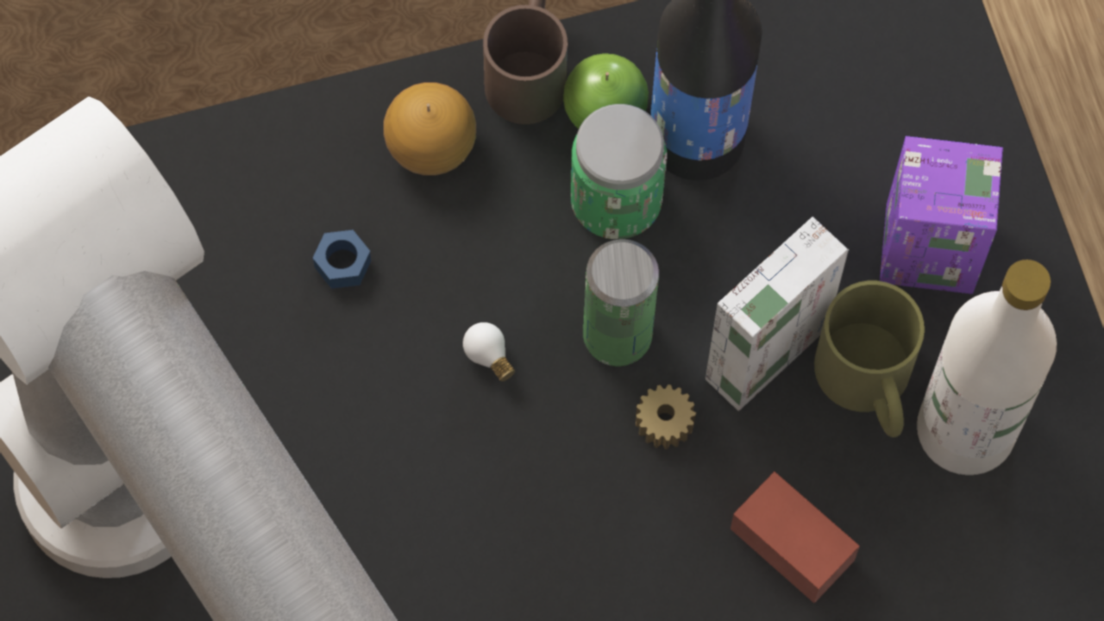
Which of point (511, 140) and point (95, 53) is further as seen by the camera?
point (95, 53)

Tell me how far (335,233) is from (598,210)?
20.6cm

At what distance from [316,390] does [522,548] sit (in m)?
0.202

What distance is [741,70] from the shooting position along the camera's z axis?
2.198 m

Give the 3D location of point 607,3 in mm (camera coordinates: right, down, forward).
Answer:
(59, -323, 3163)

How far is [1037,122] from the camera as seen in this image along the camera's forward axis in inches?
128.75

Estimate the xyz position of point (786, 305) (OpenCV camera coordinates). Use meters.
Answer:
(0.168, -0.003, 2.157)

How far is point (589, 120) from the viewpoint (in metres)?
2.266

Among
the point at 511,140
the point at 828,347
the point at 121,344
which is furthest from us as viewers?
the point at 511,140

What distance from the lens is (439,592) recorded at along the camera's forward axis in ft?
7.355

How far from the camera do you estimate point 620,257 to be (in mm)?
2197

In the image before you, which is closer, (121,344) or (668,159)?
(121,344)

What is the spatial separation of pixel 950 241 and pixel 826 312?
10.8 cm

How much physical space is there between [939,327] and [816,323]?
11.1 centimetres

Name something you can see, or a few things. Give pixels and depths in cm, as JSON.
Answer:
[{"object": "bulb", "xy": [487, 349], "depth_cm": 228.3}, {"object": "mug", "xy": [869, 350], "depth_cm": 231.1}]

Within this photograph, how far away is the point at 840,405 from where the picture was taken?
229.8 cm

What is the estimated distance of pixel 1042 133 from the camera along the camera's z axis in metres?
3.265

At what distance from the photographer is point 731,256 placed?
7.687 feet
